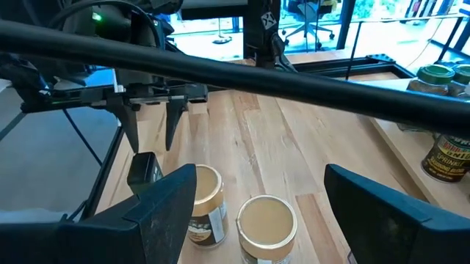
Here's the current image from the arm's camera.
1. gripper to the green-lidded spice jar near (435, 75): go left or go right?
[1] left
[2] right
2
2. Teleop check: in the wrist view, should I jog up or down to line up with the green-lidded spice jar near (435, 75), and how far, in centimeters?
up: 1.2 cm
